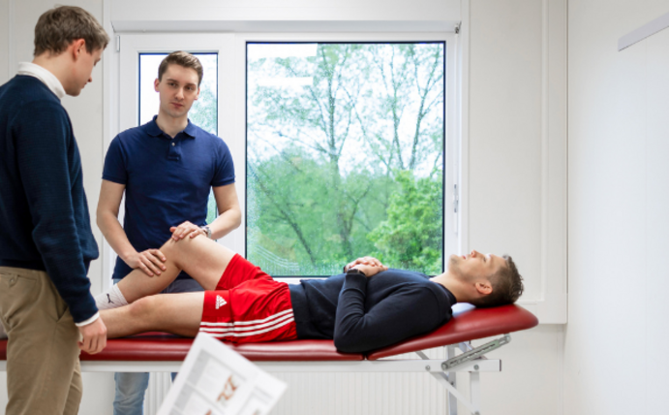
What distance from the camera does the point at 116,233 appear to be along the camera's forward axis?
1.82m

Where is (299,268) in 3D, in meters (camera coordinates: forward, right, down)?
(2.65, -0.18, 0.32)

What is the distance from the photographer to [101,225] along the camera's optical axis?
1.86 metres

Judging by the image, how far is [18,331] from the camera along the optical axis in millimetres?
1167

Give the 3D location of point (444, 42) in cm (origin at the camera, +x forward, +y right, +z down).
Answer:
(260, 57, -86)

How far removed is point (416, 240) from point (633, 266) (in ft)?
3.36

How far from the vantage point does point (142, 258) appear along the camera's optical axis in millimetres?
1708

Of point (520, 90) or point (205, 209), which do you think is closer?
point (205, 209)

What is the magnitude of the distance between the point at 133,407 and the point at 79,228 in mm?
1151

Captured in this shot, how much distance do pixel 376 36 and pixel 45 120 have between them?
1840mm

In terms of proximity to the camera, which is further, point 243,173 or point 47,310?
point 243,173

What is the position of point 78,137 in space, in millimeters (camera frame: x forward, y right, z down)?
(2461, -1253, -344)

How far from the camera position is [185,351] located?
1463 mm

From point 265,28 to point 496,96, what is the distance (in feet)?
3.92

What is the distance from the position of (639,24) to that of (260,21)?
1631 millimetres

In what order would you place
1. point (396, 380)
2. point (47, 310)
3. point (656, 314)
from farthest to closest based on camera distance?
1. point (396, 380)
2. point (656, 314)
3. point (47, 310)

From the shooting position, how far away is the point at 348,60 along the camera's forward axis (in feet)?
8.58

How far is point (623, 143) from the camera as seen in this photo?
1964 millimetres

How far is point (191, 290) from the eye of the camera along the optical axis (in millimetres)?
1914

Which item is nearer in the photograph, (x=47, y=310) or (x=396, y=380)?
(x=47, y=310)

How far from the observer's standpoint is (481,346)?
4.93 feet

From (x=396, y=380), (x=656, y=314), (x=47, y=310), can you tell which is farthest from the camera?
(x=396, y=380)

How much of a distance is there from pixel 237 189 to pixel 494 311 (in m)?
1.46
